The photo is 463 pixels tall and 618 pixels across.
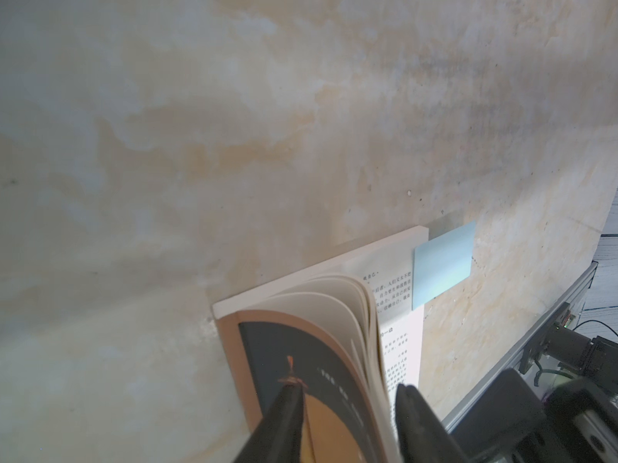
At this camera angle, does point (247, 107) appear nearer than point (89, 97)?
No

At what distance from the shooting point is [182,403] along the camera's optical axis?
0.132 meters

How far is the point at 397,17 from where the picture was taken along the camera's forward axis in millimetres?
134

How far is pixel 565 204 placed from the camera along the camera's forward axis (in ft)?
1.108

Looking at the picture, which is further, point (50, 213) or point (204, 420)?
point (204, 420)

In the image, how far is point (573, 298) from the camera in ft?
1.674

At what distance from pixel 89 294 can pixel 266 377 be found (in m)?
0.084

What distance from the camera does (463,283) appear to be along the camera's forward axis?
0.799 feet

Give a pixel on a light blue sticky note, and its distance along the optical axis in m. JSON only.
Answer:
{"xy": [442, 267], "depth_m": 0.212}

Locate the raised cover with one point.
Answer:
[323,393]

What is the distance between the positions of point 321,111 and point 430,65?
0.082 m

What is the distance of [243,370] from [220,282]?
0.161ft

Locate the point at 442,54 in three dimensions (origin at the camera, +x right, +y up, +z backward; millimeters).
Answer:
(84, 103, -155)

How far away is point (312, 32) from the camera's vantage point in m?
0.116

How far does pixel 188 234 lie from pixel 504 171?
26.7cm

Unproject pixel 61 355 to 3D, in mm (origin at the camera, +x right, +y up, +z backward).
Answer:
(-89, -43, -104)

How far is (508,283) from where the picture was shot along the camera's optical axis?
304 mm

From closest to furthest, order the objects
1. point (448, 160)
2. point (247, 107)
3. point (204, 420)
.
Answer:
1. point (247, 107)
2. point (204, 420)
3. point (448, 160)

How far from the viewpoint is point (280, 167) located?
125 millimetres
